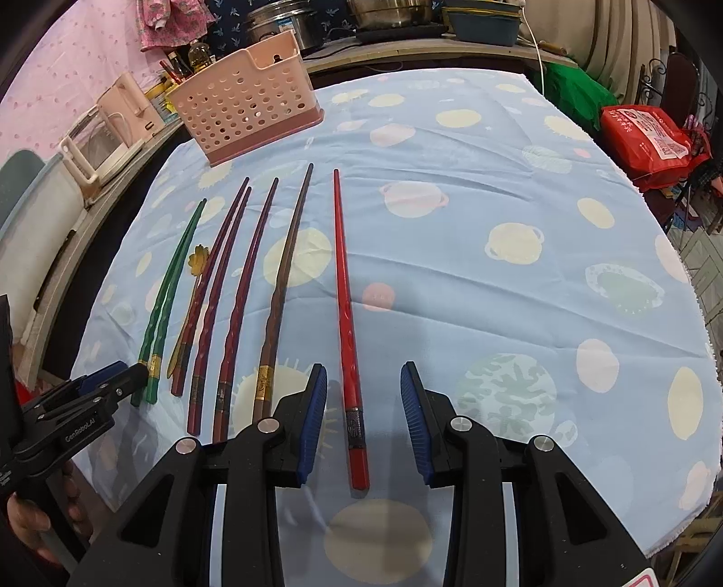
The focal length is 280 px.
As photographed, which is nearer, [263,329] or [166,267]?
[263,329]

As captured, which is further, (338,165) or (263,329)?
(338,165)

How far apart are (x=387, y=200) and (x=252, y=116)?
25.2 centimetres

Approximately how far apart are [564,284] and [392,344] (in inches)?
4.25

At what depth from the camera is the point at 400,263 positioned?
16.5 cm

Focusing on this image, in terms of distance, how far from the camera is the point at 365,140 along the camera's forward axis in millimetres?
253

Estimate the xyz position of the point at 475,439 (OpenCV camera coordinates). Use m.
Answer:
(0.032, 0.039, 0.069)

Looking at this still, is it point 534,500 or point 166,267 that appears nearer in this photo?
point 534,500

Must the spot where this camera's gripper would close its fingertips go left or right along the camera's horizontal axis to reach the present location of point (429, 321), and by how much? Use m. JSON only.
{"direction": "right", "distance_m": 0.034}

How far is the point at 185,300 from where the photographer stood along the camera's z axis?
20.2 cm

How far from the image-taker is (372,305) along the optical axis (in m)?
0.156

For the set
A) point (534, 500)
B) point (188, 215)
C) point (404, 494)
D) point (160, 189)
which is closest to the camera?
point (534, 500)

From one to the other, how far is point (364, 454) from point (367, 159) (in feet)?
0.763

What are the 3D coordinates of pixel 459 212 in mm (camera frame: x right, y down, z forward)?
(65, -62, 176)

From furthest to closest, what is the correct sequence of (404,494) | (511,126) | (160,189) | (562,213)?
(160,189)
(511,126)
(562,213)
(404,494)

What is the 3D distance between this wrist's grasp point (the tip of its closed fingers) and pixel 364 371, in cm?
1.0

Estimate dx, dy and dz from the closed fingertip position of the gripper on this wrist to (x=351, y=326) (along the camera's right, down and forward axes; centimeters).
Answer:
(-0.8, -2.4, 2.3)

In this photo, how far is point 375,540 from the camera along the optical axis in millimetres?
94

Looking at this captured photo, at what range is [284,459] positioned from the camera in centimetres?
6.8

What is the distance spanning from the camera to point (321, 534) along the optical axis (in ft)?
0.328

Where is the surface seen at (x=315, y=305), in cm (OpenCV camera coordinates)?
(-2.9, 0.1, 16.6)

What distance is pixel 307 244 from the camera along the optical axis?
0.193m

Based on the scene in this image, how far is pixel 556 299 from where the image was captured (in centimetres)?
13.0

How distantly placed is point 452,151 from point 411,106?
13.2 centimetres

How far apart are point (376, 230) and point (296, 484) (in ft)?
0.517

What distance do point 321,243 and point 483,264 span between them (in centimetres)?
10.8

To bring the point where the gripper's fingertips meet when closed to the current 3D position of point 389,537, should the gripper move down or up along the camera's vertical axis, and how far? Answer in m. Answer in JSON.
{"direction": "down", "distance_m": 0.070}
